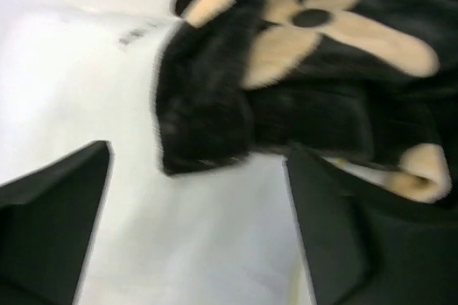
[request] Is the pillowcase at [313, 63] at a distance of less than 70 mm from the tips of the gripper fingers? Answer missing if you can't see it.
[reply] No
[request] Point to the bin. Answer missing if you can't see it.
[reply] missing
